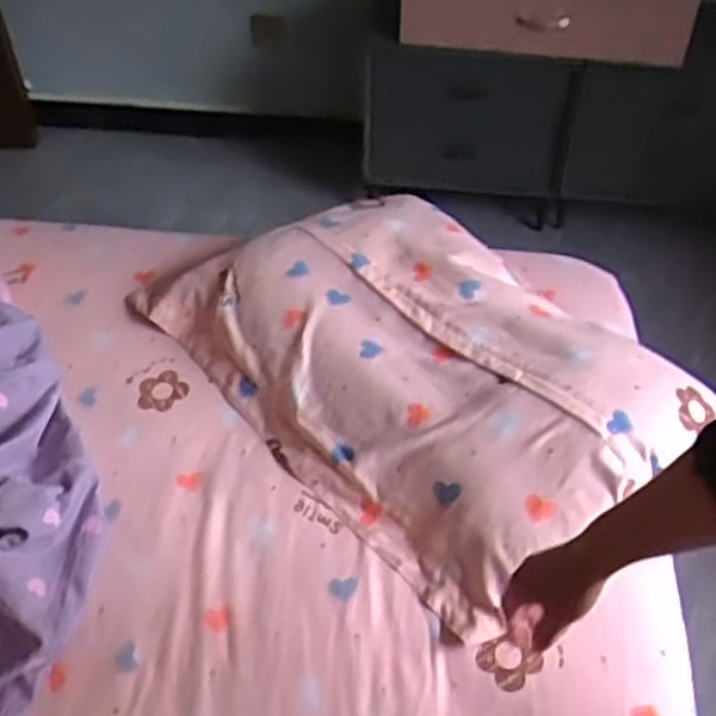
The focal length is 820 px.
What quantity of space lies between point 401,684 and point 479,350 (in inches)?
16.38

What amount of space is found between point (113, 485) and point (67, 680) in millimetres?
237

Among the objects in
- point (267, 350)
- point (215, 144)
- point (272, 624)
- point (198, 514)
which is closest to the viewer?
point (272, 624)

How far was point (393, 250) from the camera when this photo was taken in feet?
3.973

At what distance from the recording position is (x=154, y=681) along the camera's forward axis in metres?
0.842

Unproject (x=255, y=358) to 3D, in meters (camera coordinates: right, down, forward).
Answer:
(-0.138, 0.001, 1.108)

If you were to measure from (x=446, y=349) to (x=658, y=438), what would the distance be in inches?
11.15

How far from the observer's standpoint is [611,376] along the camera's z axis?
0.983 meters

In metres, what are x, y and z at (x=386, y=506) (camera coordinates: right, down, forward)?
(0.033, 0.176, 0.969)

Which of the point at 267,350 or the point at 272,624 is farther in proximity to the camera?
the point at 267,350

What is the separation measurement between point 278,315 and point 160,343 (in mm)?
185

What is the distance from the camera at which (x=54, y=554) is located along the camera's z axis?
2.904 feet

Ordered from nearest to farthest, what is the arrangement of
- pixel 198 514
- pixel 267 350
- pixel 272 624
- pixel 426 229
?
1. pixel 272 624
2. pixel 198 514
3. pixel 267 350
4. pixel 426 229

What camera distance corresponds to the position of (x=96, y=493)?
0.941 m

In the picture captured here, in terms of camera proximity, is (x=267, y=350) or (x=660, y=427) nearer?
(x=660, y=427)

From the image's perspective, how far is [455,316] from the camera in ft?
3.602

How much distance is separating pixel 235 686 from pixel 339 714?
111mm

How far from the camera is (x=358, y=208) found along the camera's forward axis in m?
1.275

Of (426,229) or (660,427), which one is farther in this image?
(426,229)

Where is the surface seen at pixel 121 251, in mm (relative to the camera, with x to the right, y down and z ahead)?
(-384, -173, 1331)

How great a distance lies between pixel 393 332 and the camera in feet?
3.590

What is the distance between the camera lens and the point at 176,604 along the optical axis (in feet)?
2.973

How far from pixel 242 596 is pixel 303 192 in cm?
183.6
